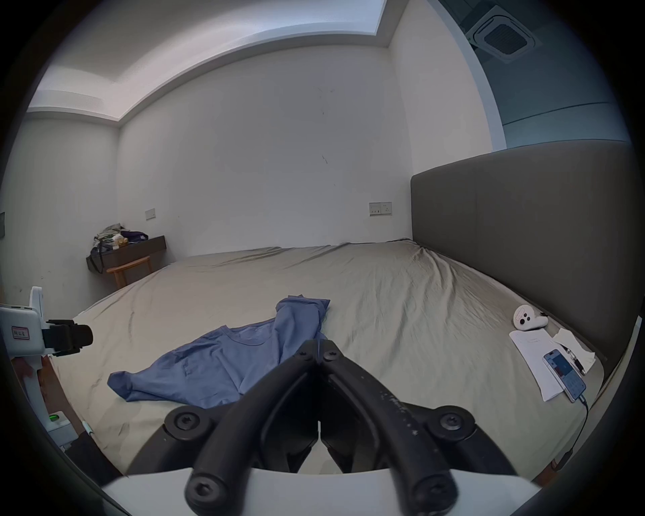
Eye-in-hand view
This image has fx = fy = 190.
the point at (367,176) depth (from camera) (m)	1.32
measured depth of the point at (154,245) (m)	1.34
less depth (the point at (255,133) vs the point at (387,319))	point at (387,319)
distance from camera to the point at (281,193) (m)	1.37
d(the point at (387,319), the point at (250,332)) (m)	0.36
